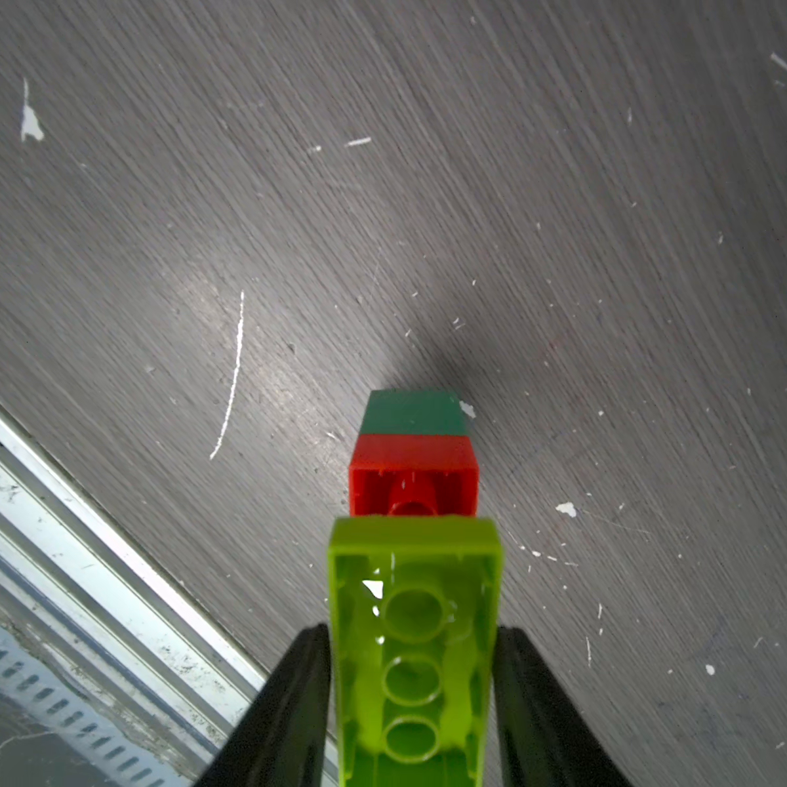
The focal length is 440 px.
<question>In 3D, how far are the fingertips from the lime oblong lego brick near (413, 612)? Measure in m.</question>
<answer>0.023</answer>
